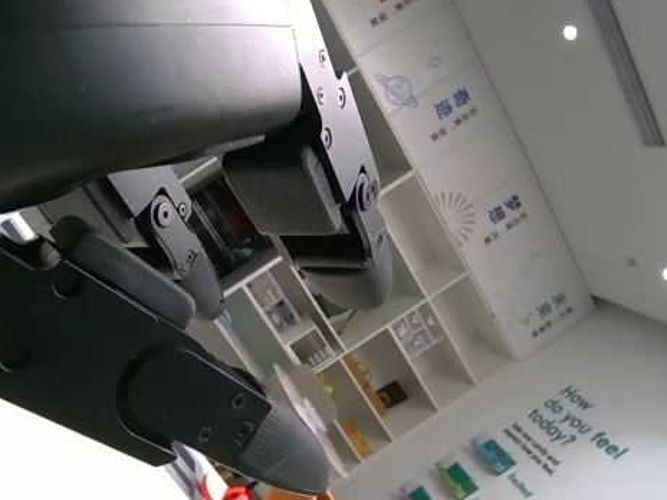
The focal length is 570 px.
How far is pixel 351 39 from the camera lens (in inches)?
139.93

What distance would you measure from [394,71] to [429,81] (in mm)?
233

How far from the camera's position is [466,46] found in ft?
12.080

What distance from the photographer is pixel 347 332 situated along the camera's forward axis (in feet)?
13.148

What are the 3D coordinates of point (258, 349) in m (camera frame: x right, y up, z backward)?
(-0.521, -0.688, -3.874)

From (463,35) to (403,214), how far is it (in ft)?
3.979

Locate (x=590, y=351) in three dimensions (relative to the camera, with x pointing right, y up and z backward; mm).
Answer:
(1665, -663, -3785)

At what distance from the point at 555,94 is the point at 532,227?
102.2 cm

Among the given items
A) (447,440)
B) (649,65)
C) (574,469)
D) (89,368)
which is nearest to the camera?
(89,368)

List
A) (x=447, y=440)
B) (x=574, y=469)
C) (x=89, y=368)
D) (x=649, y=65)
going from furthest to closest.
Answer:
(x=447, y=440) > (x=574, y=469) > (x=649, y=65) > (x=89, y=368)

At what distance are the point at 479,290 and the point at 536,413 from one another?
87.8cm

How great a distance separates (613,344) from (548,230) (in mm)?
847

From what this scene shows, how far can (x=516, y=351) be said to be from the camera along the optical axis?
4114mm

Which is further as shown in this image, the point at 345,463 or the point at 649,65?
the point at 345,463

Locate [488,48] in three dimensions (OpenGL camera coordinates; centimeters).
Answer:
(93.0, 122.2, -354.8)

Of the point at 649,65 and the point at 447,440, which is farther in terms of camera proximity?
the point at 447,440

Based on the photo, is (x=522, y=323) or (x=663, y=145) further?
(x=522, y=323)

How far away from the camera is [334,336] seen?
12.918 feet

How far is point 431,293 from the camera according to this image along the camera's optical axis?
397.4 cm

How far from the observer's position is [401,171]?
3.904 metres

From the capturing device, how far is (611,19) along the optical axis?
8.650 ft

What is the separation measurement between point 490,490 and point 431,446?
57.7cm

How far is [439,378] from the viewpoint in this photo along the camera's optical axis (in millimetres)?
4222
